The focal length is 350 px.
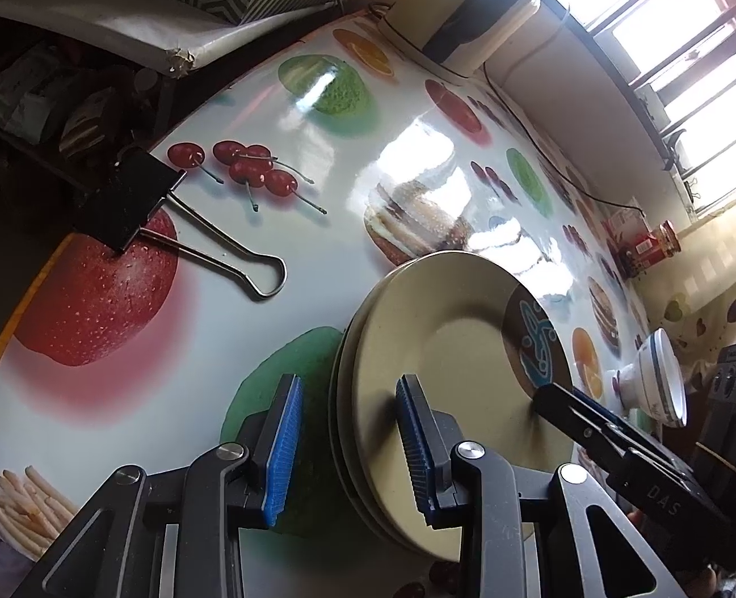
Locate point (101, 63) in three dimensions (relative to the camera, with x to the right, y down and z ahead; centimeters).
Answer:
(-41.5, -37.8, 33.3)

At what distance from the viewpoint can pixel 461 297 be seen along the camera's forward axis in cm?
16.2

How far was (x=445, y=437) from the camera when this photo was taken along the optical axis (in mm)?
87

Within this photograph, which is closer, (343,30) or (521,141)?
(343,30)

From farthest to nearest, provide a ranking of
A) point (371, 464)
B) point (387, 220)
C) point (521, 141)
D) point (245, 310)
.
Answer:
point (521, 141), point (387, 220), point (245, 310), point (371, 464)

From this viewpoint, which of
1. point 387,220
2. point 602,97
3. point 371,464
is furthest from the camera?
point 602,97

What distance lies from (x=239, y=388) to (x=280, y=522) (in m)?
0.054

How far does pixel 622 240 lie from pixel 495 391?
0.624m

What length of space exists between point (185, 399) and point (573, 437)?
18.1cm

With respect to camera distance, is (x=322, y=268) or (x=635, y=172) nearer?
(x=322, y=268)

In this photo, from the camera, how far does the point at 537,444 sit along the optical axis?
0.158 m

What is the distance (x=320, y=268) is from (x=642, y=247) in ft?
2.101

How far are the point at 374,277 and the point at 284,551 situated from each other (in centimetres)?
13.4

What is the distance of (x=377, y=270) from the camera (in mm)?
182

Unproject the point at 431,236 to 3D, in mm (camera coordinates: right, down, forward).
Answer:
(41, -39, 217)

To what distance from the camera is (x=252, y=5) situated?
197mm

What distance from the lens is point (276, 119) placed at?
0.603 feet

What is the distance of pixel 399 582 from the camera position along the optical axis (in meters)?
0.120

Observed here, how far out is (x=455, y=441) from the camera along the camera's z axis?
85mm

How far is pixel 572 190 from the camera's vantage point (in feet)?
1.653

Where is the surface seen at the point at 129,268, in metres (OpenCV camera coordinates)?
(-0.093, -0.012, 0.113)

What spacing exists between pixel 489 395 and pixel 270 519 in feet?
0.403

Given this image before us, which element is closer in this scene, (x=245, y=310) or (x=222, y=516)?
(x=222, y=516)
